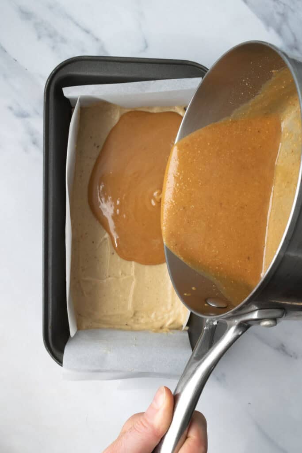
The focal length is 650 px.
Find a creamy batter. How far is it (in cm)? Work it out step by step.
Position in the image: (97, 256)
Edge pixels: (81, 109), (128, 328)
Size in pixels = √((128 − 81)² + (328 − 109)²) = 224 px
Actual size ≈ 18.6 cm
Depth = focal length × actual size ÷ size in pixels = 650 × 18.6 ÷ 224 = 54.0 cm
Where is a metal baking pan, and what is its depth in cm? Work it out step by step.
Position in the image: (56, 174)
Edge pixels: (47, 351), (106, 58)
Size in pixels = √((106 − 47)² + (351 − 58)²) = 299 px
Actual size ≈ 23.2 cm
Depth = focal length × actual size ÷ size in pixels = 650 × 23.2 ÷ 299 = 50.4 cm
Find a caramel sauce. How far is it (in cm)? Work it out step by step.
Position in the image: (223, 201)
Edge pixels: (205, 296), (231, 118)
Size in pixels = √((231 − 205)² + (296 − 118)²) = 180 px
Actual size ≈ 12.4 cm
Depth = focal length × actual size ÷ size in pixels = 650 × 12.4 ÷ 180 = 44.8 cm
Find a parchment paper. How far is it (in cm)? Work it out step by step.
Position in the image: (110, 341)
Edge pixels: (121, 377), (124, 85)
Size in pixels = √((124 − 121)² + (377 − 85)²) = 292 px
Actual size ≈ 23.1 cm
Depth = focal length × actual size ÷ size in pixels = 650 × 23.1 ÷ 292 = 51.4 cm
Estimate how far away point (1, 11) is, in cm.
53.5
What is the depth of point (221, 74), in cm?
43.9
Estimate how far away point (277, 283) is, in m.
0.37
